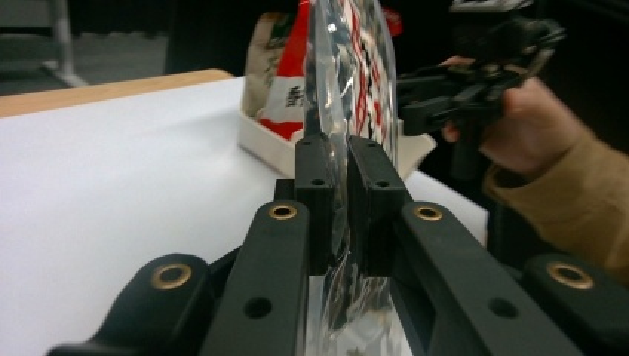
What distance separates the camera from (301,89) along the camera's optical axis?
1.274 ft

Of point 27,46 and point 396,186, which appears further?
point 27,46

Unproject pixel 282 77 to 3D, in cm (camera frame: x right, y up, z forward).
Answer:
(-3.5, 11.1, 35.5)

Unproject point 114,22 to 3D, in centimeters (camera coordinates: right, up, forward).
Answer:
(-116.5, 90.8, 186.4)

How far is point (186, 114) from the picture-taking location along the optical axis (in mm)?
456

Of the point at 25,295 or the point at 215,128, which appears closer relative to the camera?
the point at 25,295

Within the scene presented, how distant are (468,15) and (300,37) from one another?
15.8 centimetres

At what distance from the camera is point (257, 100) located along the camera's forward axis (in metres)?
0.41

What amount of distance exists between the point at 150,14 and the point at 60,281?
2284 millimetres

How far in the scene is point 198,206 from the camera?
1.062ft

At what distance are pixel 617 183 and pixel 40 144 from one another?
0.57 m

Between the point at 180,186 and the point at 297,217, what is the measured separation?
0.30 meters

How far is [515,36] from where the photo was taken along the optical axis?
265mm

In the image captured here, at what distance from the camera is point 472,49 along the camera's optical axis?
29.4 cm

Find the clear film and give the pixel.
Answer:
(349, 67)

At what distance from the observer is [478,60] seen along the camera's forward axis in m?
0.29

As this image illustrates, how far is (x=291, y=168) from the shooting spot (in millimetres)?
397

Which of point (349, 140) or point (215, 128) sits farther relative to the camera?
point (215, 128)
